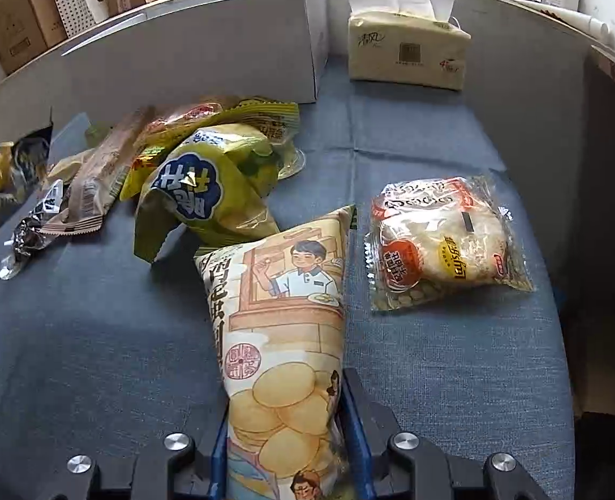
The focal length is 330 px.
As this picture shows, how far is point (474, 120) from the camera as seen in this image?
0.286 meters

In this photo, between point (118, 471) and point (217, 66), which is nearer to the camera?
point (118, 471)

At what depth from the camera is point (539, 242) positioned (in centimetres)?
63.4

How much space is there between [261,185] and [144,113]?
211 millimetres

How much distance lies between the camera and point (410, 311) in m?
0.156

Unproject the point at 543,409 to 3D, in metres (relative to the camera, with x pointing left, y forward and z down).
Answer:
(-0.117, 0.116, 0.071)

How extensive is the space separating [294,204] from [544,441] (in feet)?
0.645

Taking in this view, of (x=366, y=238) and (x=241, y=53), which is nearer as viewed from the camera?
(x=366, y=238)

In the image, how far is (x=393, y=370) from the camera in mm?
138

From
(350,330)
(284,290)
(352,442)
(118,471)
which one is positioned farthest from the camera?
(350,330)

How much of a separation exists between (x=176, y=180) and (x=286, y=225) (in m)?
0.073

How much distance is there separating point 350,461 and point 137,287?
0.157 meters

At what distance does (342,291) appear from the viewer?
107 millimetres

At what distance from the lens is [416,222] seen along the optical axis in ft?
0.549

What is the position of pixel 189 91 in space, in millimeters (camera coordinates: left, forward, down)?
(120, 307, -173)

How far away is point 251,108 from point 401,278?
0.126 metres

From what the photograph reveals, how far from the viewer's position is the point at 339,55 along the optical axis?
42.1 centimetres

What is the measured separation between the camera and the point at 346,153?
0.245 metres

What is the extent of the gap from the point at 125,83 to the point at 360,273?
0.331 metres

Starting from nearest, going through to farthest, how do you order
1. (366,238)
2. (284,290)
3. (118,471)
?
(118,471), (284,290), (366,238)

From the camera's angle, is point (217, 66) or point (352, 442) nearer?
point (352, 442)

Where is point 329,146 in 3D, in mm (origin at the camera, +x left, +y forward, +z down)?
(-18, 253, -82)

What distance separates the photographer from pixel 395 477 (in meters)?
0.063
